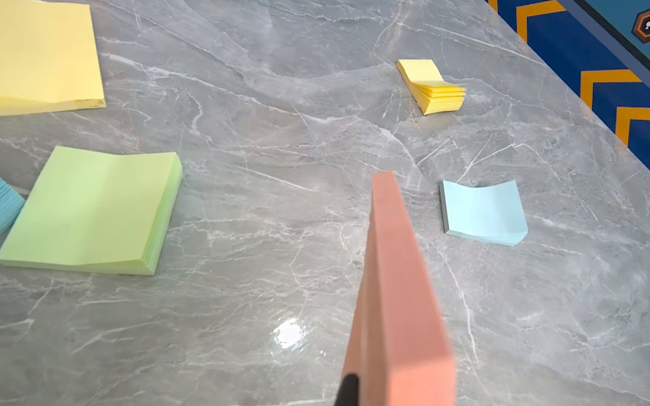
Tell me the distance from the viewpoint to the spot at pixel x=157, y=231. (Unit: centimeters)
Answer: 23.8 centimeters.
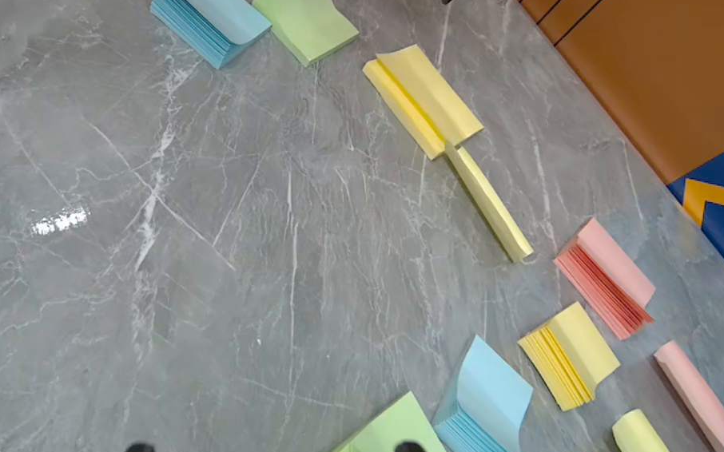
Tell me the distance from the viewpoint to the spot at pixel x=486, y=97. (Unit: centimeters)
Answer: 56.9 centimeters.
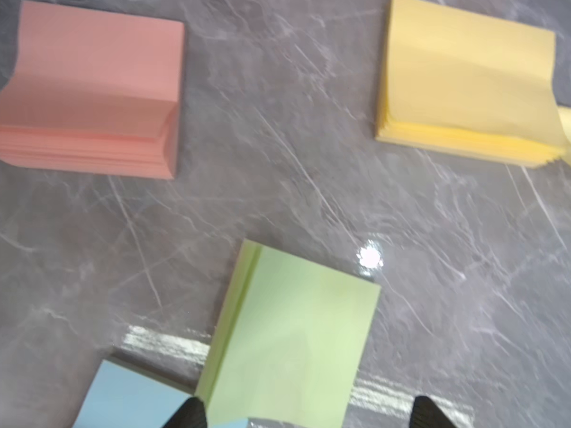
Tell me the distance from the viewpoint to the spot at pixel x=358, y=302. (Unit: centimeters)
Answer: 16.3 centimeters.
